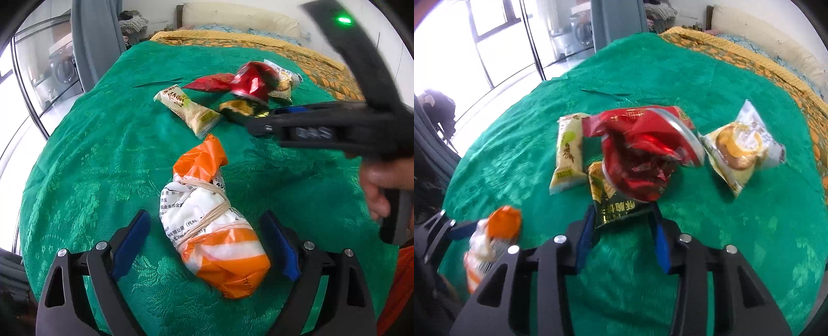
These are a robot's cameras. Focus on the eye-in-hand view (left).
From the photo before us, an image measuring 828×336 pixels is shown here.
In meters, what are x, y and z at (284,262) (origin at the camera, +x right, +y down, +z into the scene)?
(0.042, 0.048, 0.068)

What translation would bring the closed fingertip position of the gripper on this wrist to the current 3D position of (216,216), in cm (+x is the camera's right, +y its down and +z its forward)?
(0.5, -1.2, -5.0)

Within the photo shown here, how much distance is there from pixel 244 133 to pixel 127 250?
15.8cm

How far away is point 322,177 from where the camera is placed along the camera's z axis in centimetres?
13.6

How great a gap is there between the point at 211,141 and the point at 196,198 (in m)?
0.040

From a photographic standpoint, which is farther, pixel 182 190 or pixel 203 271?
pixel 182 190

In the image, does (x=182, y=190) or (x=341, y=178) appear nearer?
(x=182, y=190)

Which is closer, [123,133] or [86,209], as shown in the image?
[86,209]

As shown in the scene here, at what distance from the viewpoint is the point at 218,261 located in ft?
0.223

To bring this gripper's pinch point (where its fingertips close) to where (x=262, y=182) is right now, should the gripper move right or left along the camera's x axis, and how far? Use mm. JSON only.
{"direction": "right", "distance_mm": 49}

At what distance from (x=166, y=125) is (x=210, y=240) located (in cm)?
14.7

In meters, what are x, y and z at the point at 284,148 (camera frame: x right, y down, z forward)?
(0.087, -0.027, 0.158)

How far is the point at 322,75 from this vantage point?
43.5 cm

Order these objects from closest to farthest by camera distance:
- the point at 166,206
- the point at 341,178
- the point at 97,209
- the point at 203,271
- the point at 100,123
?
1. the point at 203,271
2. the point at 166,206
3. the point at 97,209
4. the point at 341,178
5. the point at 100,123

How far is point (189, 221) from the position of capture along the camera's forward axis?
0.082 metres

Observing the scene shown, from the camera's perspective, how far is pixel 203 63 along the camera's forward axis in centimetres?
34.8

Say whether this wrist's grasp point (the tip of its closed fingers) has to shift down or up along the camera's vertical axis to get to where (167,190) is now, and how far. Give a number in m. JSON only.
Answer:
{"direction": "up", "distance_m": 0.024}

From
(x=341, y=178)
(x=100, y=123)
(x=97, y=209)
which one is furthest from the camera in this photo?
(x=100, y=123)

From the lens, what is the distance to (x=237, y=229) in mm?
74

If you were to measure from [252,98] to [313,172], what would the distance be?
10.5 centimetres

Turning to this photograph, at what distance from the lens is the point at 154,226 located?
0.109 m

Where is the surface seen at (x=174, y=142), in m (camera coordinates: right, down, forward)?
(-0.034, -0.032, 0.161)

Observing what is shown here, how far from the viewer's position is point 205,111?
0.166m

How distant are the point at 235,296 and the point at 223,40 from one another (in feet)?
3.482

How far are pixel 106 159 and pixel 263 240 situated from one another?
168 mm

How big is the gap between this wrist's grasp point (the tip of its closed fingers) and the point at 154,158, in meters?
0.072

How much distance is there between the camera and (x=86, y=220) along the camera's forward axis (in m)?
0.106
